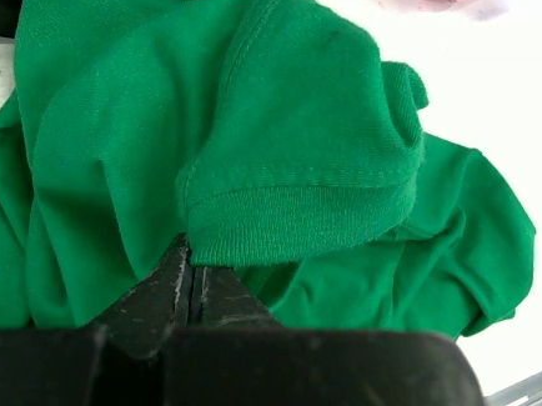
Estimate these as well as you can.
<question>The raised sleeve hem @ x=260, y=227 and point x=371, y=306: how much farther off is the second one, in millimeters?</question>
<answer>roughly 173 millimetres</answer>
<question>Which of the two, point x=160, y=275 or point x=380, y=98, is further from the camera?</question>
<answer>point x=380, y=98</answer>
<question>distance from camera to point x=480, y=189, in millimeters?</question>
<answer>roughly 327 millimetres</answer>
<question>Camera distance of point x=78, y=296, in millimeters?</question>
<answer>roughly 176 millimetres</answer>
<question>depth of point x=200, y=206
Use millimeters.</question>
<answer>roughly 117 millimetres</answer>
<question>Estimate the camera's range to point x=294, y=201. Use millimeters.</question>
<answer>roughly 116 millimetres</answer>
